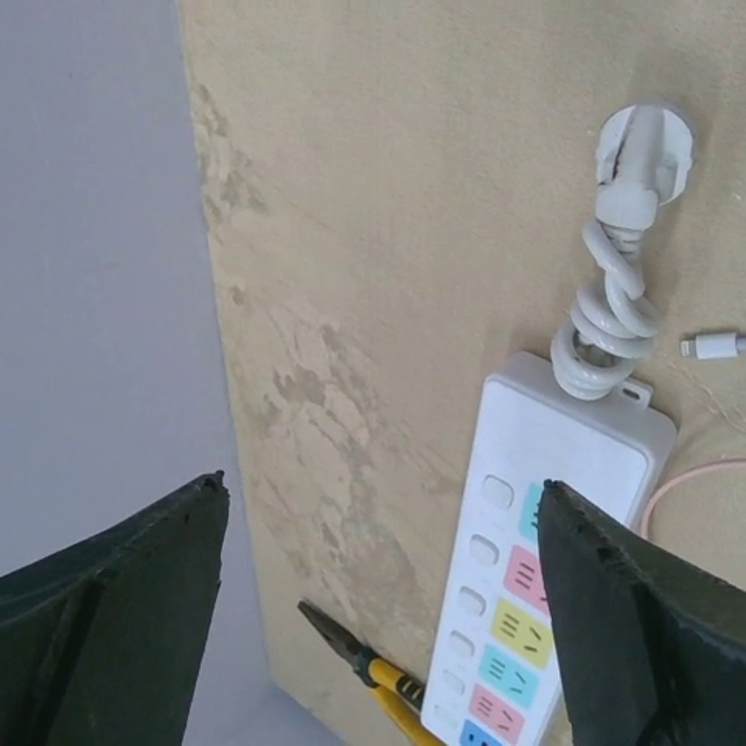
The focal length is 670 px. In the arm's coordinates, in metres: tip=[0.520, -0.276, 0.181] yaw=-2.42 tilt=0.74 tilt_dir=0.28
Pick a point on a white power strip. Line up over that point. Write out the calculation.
White power strip: pixel (504, 536)
Going straight down, the gripper lands at: (618, 307)
Offset right in the picture ≈ -0.037 m
Offset up in the picture ≈ -0.136 m
Picture right, in the arm's axes = (cos(yaw), sin(yaw)) = (cos(-2.42), sin(-2.42)) = (-0.751, -0.661)
Picture up, in the arm's axes = (-sin(yaw), cos(yaw)) = (0.661, -0.751)
Move = offset right * picture right + offset up * picture up = -0.037 * (-0.751, -0.661) + (-0.136) * (0.661, -0.751) = (-0.062, 0.127) m
Goal = tip + move = (0.520, -0.276) + (-0.062, 0.127) = (0.458, -0.149) m
Distance to move = sqrt((-0.062)^2 + 0.127^2) = 0.141 m
Lined up to begin with (within 0.02 m)? 0.141 >= 0.02, so no
